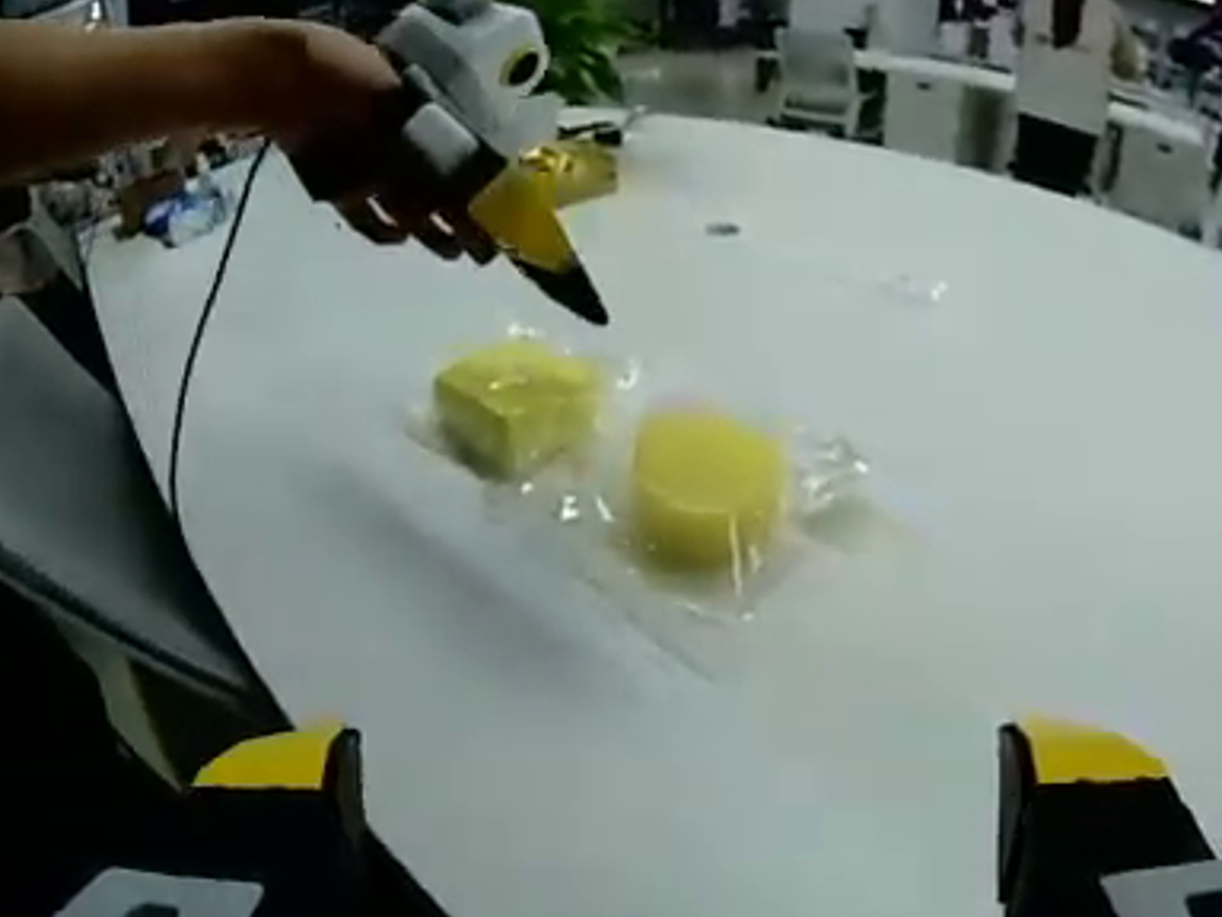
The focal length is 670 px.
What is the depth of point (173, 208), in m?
0.92
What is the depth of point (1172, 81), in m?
4.04
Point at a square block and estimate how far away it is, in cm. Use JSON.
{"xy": [513, 402], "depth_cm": 37.7}
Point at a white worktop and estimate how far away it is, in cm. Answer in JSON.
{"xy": [1054, 517], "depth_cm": 34.4}
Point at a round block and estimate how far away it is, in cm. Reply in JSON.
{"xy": [708, 485], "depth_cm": 31.8}
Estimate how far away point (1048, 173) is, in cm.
229.3
